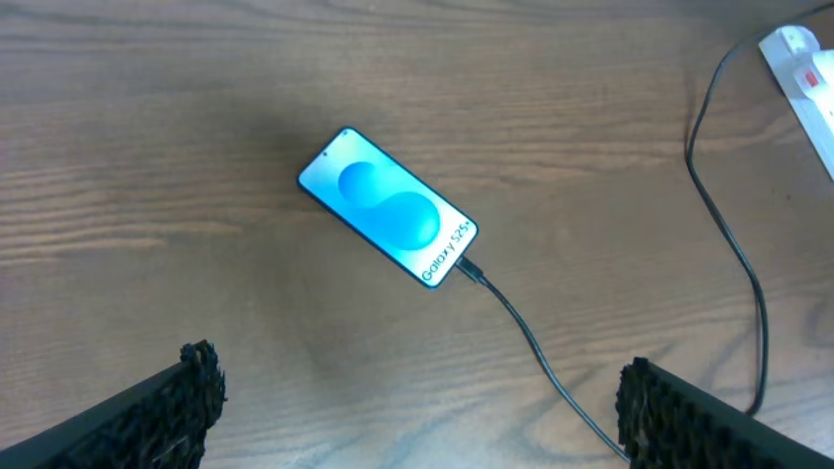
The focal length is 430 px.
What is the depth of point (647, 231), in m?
0.425
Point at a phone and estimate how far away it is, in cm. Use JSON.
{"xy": [357, 181], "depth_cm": 37.7}
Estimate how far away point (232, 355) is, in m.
0.327
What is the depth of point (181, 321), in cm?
32.8
